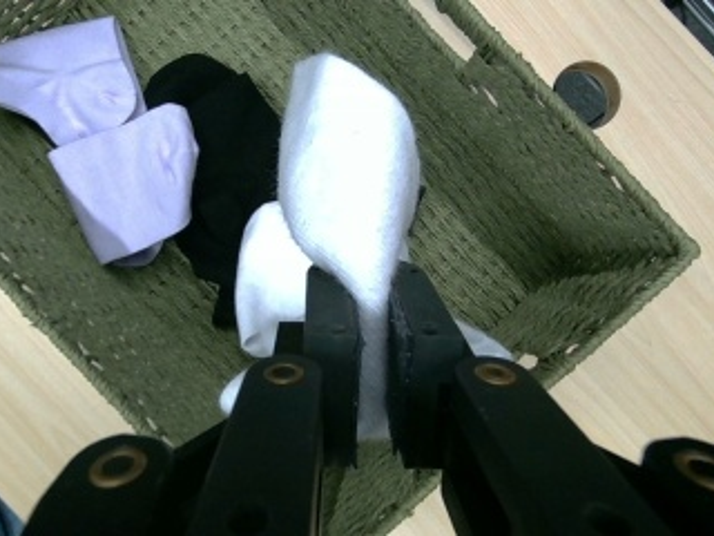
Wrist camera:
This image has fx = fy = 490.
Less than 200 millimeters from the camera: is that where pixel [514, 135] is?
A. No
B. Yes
A
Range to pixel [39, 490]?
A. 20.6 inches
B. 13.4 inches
B
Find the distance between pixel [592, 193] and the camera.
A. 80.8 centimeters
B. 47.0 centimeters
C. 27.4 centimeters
C
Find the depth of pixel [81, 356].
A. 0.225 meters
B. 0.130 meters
A
